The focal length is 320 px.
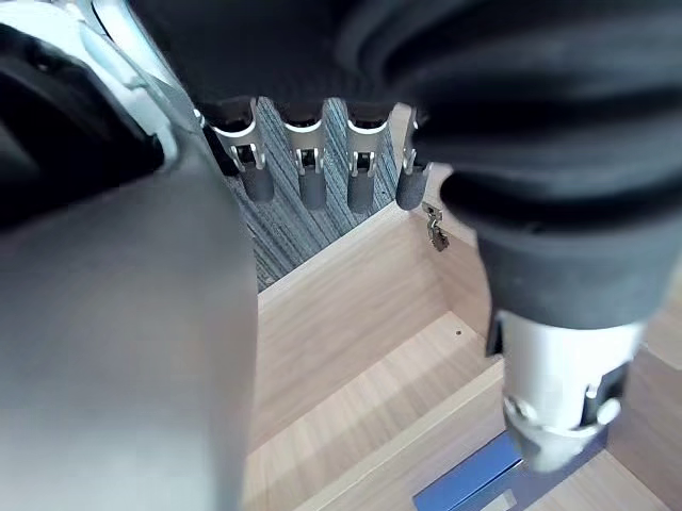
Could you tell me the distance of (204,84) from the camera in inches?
2.82

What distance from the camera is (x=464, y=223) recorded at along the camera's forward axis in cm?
5.4

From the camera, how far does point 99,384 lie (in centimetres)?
7.6

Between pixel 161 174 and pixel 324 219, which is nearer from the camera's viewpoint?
pixel 161 174

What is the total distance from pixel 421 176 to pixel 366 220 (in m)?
0.590

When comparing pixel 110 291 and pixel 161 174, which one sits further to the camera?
pixel 161 174

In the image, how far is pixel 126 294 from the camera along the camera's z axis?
0.089 metres

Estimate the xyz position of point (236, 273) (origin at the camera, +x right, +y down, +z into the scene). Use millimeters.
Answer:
(-46, 3, 130)

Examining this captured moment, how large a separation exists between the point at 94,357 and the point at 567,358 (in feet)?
0.328

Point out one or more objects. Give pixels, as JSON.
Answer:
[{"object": "folder", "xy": [469, 484]}]

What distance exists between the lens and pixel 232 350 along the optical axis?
115 mm

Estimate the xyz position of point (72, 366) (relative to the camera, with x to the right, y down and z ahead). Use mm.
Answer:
(-64, 23, 73)

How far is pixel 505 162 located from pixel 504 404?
5.2 centimetres

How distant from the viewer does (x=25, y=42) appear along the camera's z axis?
0.137 m

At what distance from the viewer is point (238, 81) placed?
6.9 centimetres

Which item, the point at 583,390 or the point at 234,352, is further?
the point at 234,352

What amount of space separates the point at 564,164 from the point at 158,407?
10.3 cm

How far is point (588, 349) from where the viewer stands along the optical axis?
1.94 inches
